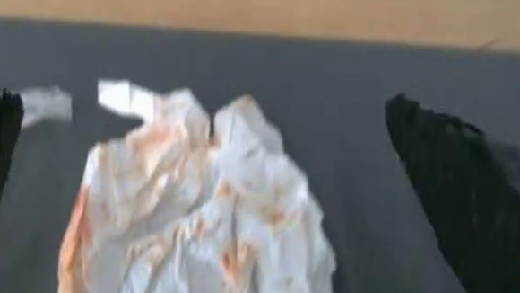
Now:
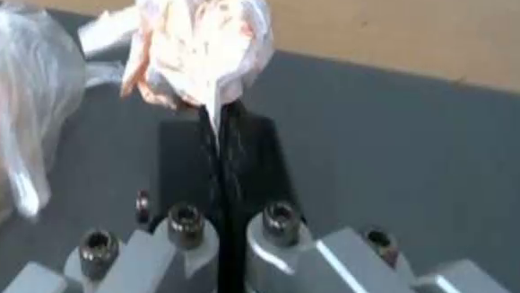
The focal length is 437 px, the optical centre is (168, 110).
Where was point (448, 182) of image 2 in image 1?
hidden
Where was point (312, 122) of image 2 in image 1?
[307, 130]
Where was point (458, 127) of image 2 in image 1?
[491, 108]
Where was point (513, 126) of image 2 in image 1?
out of view
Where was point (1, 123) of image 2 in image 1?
out of view
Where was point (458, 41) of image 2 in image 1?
out of view
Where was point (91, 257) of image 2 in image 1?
on the gripper
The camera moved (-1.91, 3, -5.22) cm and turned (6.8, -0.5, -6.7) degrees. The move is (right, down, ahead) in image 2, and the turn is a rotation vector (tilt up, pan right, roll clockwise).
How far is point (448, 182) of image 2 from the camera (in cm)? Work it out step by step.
Same point in image 1: hidden, so can't triangulate
Depth by eye ≈ 20.5 cm
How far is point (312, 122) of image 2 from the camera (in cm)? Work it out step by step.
Same point in image 1: (307, 130)
Lens distortion: small
Without the rotation = (307, 130) rotated by (-6.8, 0.5, 6.7) degrees = (307, 199)
Disparity in y = 199 - 122 = 77 px
Pixels from centre = 199 - 110 = 89 px
Depth = (focal length * move down - pixels from centre * move ahead) / disparity = (437 * 3 - 89 * (-5.22)) / 77 = (1311 - (-464.58)) / 77 = 1775.58 / 77 = 23.1 cm
